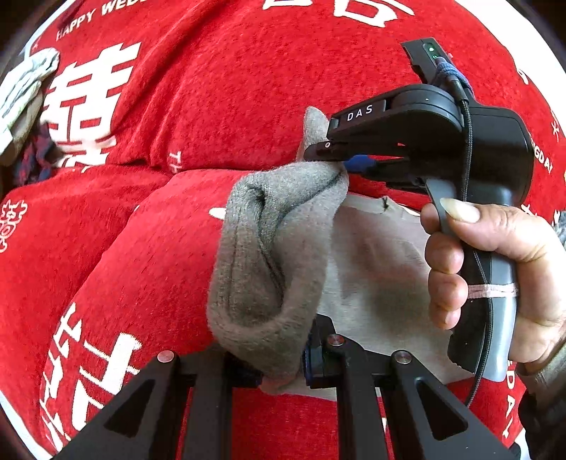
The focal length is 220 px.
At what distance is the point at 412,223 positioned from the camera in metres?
0.32

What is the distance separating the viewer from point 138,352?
0.13m

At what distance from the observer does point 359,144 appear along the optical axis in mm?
119

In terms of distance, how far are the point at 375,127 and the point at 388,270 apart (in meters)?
0.17

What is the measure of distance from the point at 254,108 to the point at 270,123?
33mm

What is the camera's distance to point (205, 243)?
225mm

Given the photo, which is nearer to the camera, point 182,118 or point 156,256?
point 156,256

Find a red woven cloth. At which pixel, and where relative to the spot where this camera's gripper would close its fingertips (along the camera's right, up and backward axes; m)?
(219, 92), offset (-0.097, 0.255, -0.125)

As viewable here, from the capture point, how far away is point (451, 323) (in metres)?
0.08

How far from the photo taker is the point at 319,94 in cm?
24.7

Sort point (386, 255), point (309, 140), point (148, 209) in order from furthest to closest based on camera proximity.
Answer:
point (148, 209) > point (386, 255) > point (309, 140)

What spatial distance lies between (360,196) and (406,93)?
28.8cm

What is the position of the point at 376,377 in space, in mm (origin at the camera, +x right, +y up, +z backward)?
(34, -49, -64)

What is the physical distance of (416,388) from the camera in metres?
0.05

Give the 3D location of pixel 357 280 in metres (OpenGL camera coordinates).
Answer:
(0.071, -0.038, -0.203)

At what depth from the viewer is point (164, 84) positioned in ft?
0.84

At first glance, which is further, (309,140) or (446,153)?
(309,140)

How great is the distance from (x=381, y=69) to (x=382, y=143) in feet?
0.78
